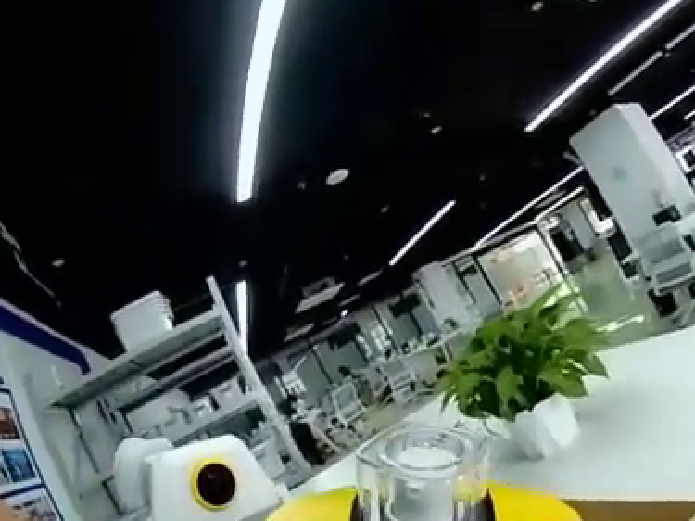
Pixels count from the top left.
**Question:** does the spot at column 249, row 93 sit closer to the lens than the spot at column 482, row 104 does
**Answer:** yes

**Question:** How far away from the viewer does the spot at column 336, row 295 sit? (Unit: cm)
**Answer:** Close to 622 cm.

**Question:** closer one? the spot at column 606, row 147 / the spot at column 458, row 71
**Answer:** the spot at column 458, row 71

**Question:** Which is nearest the camera out of the spot at column 291, row 347 and the spot at column 666, row 243?
**Answer:** The spot at column 666, row 243 is the nearer one.

**Question:** I need the actual distance from the spot at column 249, row 93 to the spot at column 666, row 243, not the on-screen one. (Unit: cm)
**Answer:** Estimated: 320 cm.

**Question:** If you measured straight from the spot at column 606, row 147 to the spot at column 458, row 71 with a ruler, what would you get? (Unit: cm)
**Answer:** They're about 318 cm apart.

